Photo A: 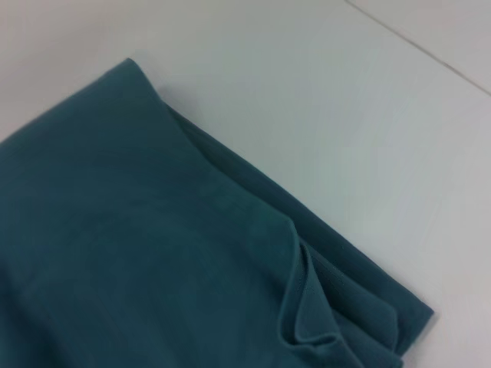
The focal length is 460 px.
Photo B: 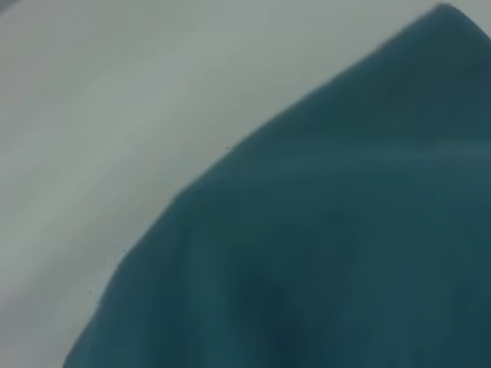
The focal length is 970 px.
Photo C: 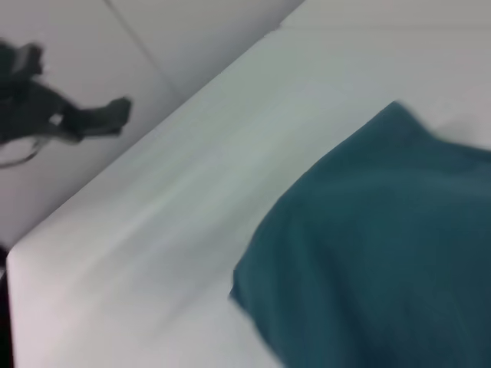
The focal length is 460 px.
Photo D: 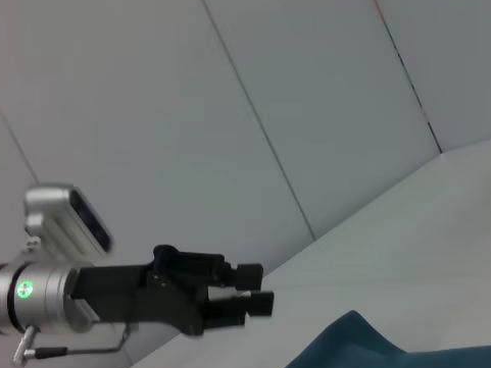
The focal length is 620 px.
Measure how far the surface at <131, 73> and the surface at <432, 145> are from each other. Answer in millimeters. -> 678 mm.
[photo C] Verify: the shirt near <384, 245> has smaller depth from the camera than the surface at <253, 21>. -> Yes.
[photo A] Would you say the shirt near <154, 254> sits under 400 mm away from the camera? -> Yes.
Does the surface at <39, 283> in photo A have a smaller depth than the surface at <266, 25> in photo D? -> Yes.
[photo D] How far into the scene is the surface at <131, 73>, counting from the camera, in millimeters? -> 1041 mm.
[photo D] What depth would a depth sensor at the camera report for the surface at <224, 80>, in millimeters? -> 1123 mm.
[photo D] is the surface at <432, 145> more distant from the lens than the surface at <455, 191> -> Yes.
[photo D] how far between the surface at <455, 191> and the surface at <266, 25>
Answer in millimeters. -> 476 mm.
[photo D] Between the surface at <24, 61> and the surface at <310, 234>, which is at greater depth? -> The surface at <310, 234>.
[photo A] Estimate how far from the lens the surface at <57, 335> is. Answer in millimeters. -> 253 mm.
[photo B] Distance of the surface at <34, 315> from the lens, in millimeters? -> 417 mm.
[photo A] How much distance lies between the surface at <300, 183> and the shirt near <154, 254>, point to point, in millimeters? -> 108 mm.
